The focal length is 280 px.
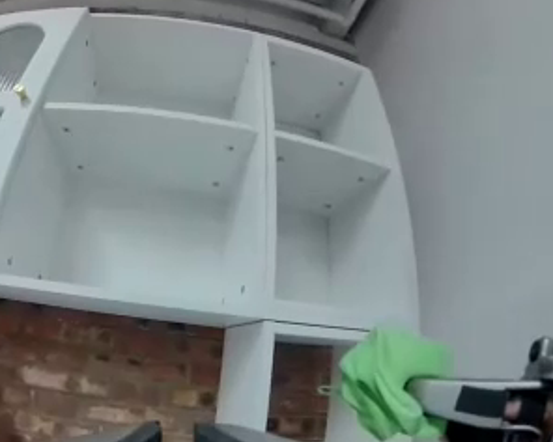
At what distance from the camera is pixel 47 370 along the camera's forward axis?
1.418 feet

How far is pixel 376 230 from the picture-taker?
0.627 meters

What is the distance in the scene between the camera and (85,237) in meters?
0.534

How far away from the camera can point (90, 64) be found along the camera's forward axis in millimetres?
600

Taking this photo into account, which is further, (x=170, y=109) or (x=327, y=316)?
(x=170, y=109)

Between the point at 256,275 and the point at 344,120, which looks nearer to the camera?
the point at 256,275

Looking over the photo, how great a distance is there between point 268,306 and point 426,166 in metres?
0.829

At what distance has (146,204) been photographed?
623mm

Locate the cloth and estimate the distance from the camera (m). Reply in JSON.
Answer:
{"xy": [395, 379], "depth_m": 0.210}

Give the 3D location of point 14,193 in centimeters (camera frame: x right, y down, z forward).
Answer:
(-38.9, -6.6, 31.5)

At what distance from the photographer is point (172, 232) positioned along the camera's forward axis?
2.033 feet

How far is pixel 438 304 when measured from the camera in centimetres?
80.8

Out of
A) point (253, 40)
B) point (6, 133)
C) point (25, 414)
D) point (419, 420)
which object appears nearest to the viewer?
point (419, 420)

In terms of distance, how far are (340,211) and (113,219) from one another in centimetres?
55.9

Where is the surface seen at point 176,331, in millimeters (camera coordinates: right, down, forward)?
(-224, 256, 594)

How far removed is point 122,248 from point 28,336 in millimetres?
323

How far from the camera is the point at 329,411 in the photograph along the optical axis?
1.920ft

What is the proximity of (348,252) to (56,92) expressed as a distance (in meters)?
0.717
